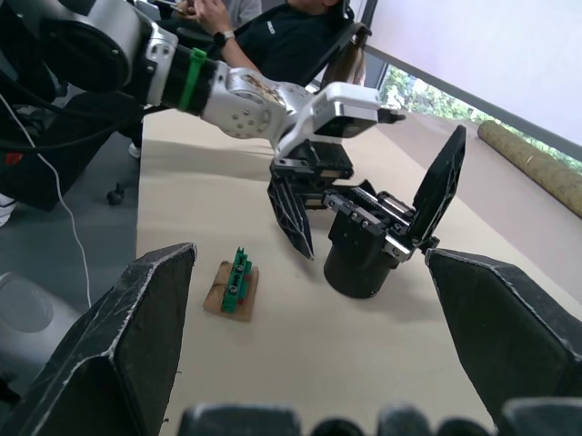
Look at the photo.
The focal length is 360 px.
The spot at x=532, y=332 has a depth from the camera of 6 centimeters.
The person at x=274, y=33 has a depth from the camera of 110 centimeters.
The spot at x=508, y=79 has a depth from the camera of 84 centimeters.
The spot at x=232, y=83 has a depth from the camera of 31 centimeters.
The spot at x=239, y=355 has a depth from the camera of 20 centimeters.
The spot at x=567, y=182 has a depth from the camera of 47 centimeters.
